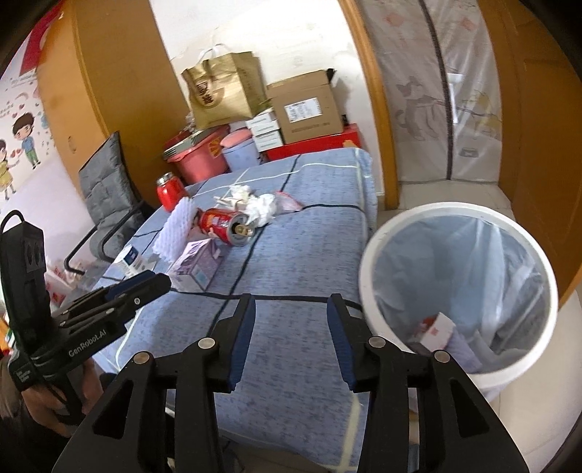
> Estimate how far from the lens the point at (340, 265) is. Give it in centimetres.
Approximately 23.5 centimetres.
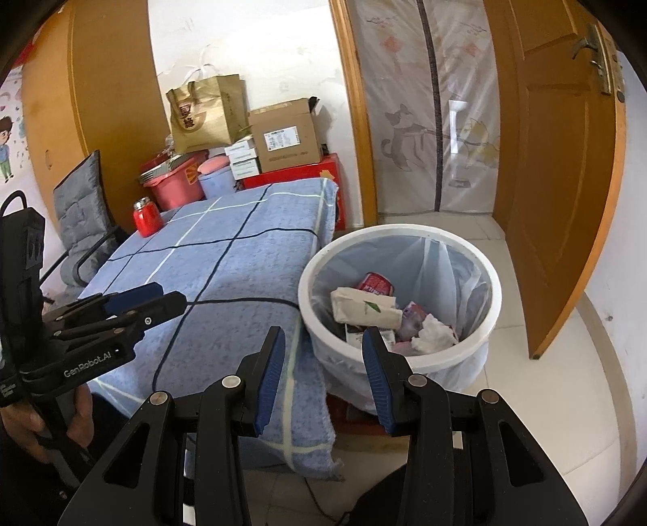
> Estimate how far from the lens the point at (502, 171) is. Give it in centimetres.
Approximately 103.8 centimetres.
